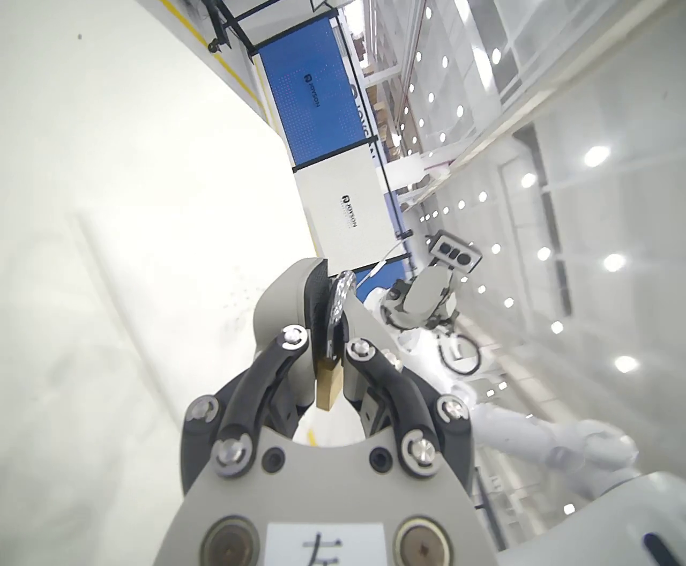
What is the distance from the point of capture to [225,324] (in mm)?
273

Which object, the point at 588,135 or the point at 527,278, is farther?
the point at 527,278

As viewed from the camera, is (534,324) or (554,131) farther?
(534,324)

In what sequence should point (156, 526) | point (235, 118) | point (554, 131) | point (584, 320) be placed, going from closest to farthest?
point (156, 526)
point (235, 118)
point (554, 131)
point (584, 320)

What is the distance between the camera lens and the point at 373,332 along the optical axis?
0.11 m

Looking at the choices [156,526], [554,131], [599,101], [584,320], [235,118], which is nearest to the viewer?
[156,526]

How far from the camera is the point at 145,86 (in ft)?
0.77

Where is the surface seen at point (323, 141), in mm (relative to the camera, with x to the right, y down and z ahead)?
(-106, -1725, 3077)

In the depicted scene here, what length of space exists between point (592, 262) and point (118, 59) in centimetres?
508.5

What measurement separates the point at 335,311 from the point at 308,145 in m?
3.47

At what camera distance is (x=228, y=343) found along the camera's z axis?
0.885ft

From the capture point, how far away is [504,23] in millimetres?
3200

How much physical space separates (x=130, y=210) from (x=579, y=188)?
4887 mm

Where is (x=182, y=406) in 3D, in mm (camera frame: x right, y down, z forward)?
(-119, 97, 198)

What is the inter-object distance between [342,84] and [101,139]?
351.3 centimetres

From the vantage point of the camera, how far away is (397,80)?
543.7 cm

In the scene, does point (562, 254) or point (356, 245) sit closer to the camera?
point (356, 245)

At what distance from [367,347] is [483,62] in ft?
18.30

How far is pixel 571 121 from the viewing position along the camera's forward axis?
3090 millimetres

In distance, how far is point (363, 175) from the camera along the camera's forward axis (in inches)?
120.38

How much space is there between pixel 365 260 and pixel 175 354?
306.6cm

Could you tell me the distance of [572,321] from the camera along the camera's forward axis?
4062 millimetres

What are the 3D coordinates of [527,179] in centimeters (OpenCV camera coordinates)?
(317.9, -170.6, 402.8)
